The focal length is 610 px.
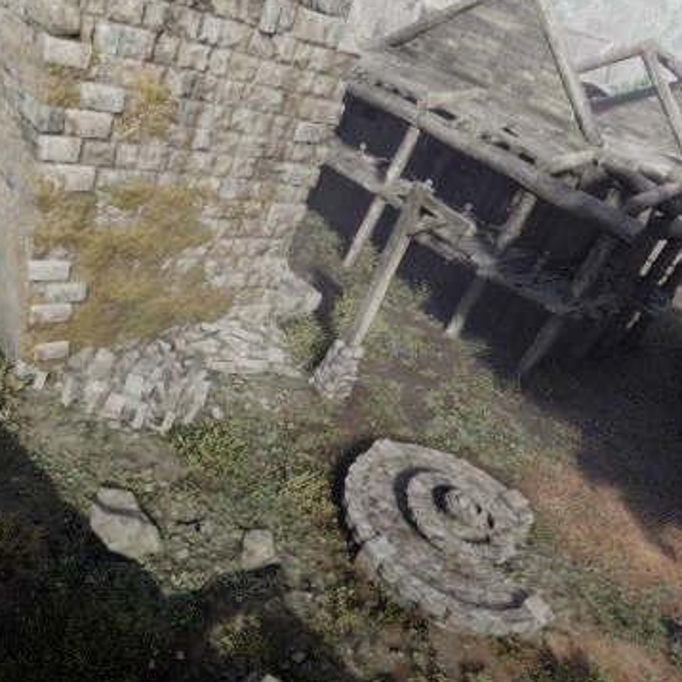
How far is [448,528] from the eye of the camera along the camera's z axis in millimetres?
10506

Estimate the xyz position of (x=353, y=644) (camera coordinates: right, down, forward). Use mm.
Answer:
(167, 4425, 8448)

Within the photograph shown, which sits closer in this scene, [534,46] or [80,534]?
[80,534]

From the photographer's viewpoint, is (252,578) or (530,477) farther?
(530,477)

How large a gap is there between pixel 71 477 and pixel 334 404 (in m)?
6.17

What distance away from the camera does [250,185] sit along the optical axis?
490 inches

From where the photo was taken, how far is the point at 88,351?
38.4 feet

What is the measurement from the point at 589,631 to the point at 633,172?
12.5m

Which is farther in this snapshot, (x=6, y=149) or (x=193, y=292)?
(x=193, y=292)

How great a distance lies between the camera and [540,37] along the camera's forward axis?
19.3 meters

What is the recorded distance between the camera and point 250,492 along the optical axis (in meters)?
10.3

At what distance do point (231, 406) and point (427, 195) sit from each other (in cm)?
551

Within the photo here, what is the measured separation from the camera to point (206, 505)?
977cm

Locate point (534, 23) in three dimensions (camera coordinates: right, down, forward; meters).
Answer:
(5.25, -8.76, 19.43)

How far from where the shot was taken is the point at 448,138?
18.7m

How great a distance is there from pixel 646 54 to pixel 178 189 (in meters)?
22.1

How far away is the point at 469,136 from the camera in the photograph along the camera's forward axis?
18.4 m

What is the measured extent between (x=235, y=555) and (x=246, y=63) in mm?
8186

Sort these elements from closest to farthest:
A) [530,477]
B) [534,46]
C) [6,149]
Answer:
[6,149] → [530,477] → [534,46]

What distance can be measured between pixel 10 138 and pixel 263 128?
4460 mm

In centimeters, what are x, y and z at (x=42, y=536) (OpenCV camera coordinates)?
(-435, 284, 811)

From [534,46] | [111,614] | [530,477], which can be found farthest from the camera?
[534,46]

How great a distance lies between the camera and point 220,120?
1113 centimetres
